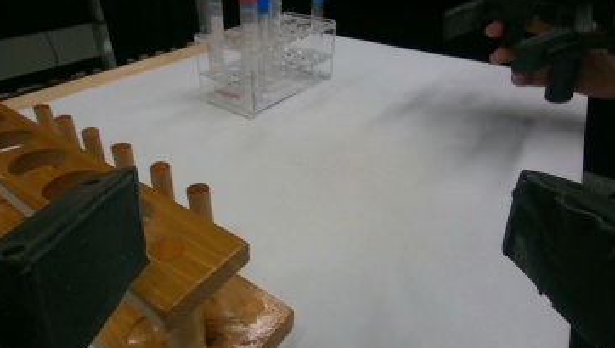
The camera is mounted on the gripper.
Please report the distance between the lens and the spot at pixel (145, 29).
227.9 cm
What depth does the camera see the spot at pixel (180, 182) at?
28.8 cm
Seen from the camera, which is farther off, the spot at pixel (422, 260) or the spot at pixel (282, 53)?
the spot at pixel (282, 53)
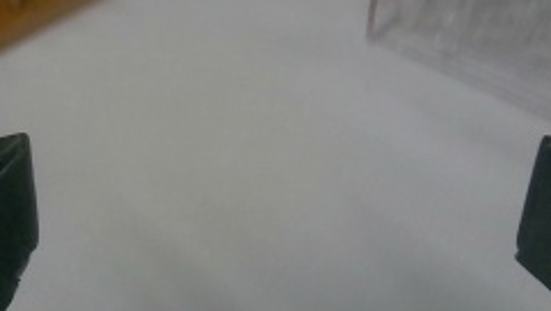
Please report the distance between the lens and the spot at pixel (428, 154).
23.6 cm
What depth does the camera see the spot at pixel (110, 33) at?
30.7 cm
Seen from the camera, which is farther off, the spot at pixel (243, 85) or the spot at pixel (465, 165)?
the spot at pixel (243, 85)
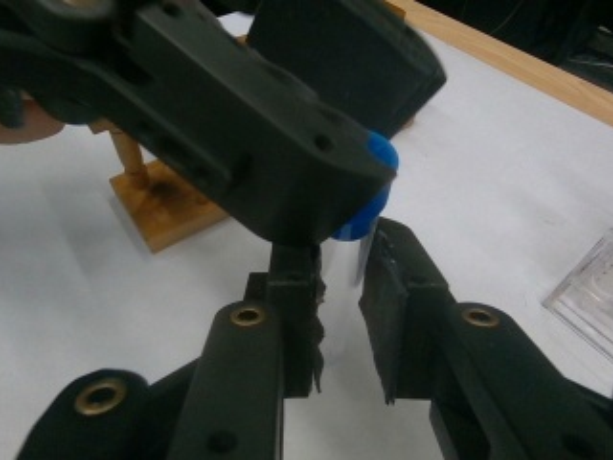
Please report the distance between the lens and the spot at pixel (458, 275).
26.4 cm
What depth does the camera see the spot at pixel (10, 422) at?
19.7 cm
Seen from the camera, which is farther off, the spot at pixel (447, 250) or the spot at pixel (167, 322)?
the spot at pixel (447, 250)
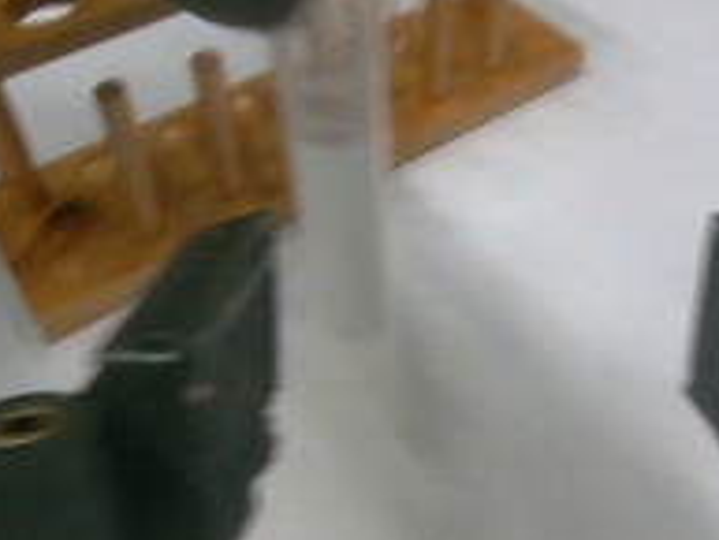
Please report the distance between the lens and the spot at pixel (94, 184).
29.3 cm
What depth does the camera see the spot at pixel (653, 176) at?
30.5 cm
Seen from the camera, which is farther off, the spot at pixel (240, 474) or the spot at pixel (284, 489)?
the spot at pixel (284, 489)
